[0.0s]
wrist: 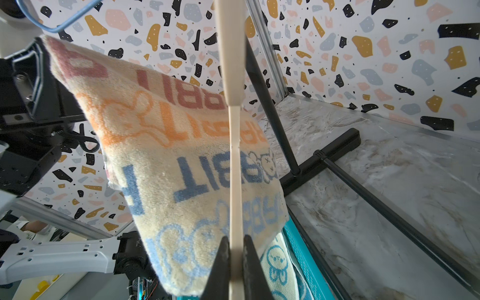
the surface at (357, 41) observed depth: 42.4 centimeters
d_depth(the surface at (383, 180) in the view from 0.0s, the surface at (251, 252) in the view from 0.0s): 29.5 centimeters
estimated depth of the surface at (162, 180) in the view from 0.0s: 13.3 centimeters
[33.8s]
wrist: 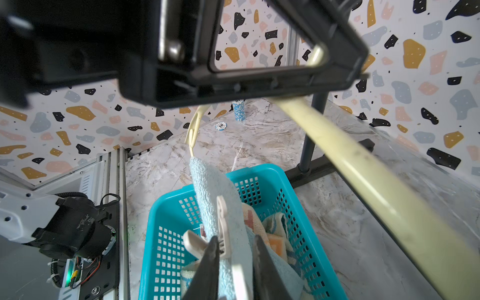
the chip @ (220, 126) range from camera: 59.3 centimeters
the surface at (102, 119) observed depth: 52.6 centimeters
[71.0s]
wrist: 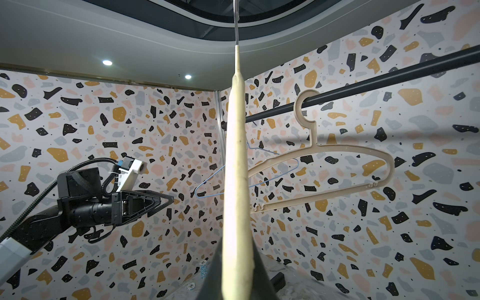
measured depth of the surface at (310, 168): 74.6 centimeters
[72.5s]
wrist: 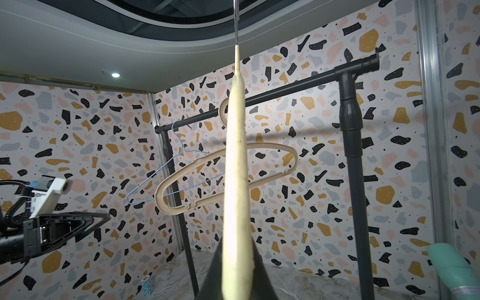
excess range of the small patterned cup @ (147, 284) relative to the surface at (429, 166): 24.3 centimeters
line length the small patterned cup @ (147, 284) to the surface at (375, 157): 108.1 centimeters
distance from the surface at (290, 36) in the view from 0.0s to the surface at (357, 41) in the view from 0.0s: 23.3 centimeters
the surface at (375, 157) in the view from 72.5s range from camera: 60.2 centimeters
